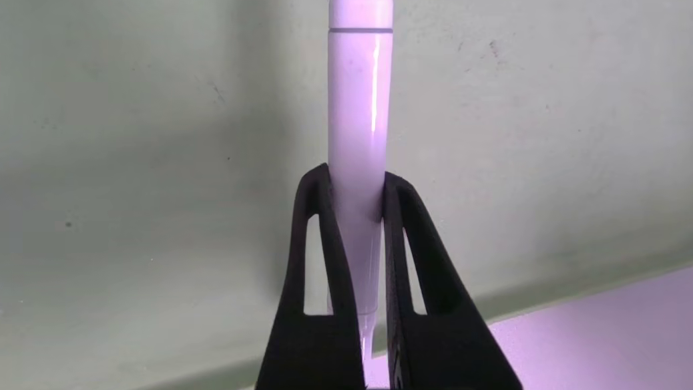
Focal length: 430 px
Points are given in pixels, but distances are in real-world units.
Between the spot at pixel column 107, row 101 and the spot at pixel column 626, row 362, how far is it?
27.1 centimetres
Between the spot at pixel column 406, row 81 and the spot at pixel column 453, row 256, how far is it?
7.9 centimetres
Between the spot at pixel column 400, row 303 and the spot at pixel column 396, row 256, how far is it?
1.5 centimetres
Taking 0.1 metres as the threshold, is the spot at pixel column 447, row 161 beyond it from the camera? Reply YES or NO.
YES
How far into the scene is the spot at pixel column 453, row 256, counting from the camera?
19.3 centimetres
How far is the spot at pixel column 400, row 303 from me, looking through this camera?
9.3 centimetres
